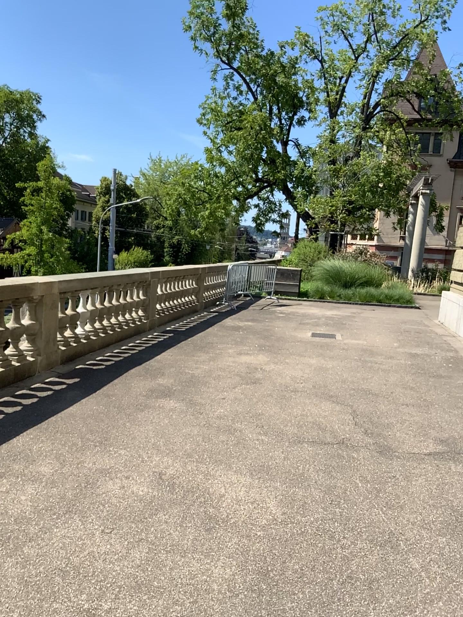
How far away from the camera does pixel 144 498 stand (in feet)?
10.4

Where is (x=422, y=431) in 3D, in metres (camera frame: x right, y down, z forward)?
(1.57, 1.06, 4.22)

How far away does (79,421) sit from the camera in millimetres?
4238

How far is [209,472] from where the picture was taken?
3.57 m

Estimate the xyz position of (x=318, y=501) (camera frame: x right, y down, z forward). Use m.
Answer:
(0.54, 1.22, 3.15)

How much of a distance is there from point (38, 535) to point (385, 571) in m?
1.80

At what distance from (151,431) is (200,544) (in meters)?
1.67

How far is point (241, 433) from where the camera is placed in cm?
431

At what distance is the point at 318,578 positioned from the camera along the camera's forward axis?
243 cm

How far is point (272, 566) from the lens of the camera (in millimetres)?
2492

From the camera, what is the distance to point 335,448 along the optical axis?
3.93 meters

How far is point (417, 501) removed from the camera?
3174 mm

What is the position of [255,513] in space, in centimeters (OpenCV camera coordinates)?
(15, 123, 300)

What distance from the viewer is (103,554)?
2.56 m

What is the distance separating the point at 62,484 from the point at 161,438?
1.01 m
